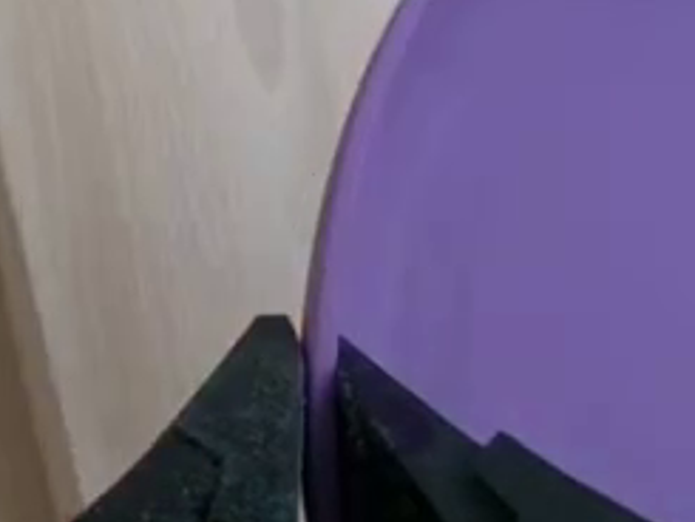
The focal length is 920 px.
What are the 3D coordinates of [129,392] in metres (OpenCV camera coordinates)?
(-0.053, 0.031, 0.216)

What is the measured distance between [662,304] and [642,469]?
0.025 m

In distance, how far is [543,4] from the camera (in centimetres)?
13.8

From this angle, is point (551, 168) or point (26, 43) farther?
point (26, 43)

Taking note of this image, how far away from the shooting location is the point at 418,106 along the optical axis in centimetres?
12.6

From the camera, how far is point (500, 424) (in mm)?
134

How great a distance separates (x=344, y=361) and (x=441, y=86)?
0.051 metres

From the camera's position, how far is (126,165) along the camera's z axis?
0.228 metres

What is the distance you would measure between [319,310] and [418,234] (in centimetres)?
3.0

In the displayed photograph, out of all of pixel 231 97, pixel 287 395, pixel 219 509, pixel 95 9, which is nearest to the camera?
pixel 219 509

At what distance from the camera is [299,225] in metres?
0.274

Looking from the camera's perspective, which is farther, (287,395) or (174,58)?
(174,58)

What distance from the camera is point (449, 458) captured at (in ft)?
0.241

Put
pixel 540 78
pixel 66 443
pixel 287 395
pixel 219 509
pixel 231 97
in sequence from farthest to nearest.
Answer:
pixel 231 97, pixel 66 443, pixel 540 78, pixel 287 395, pixel 219 509

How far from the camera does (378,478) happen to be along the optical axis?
7.8cm

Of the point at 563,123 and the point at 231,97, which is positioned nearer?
the point at 563,123

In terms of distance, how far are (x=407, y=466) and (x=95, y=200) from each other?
0.165 meters

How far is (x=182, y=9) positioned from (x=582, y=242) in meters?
0.155

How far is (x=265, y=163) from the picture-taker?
26.9 centimetres

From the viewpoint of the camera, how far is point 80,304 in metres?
0.211

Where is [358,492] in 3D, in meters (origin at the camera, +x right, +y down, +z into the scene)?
(0.001, 0.020, 0.084)

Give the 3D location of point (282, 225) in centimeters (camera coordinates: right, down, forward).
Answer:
(-2.0, -1.0, 26.9)
